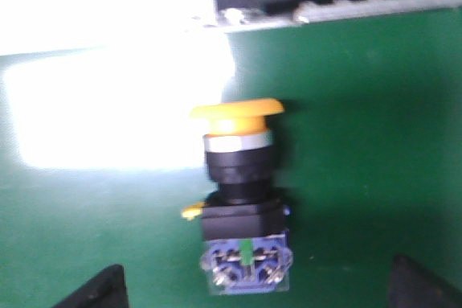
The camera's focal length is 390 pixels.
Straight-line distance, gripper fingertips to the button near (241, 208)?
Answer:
Roughly 0.05 meters.
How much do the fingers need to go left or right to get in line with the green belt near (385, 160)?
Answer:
Right by 0.06 meters.
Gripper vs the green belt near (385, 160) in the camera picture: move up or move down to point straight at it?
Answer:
Up.
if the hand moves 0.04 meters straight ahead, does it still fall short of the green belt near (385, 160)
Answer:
Yes.
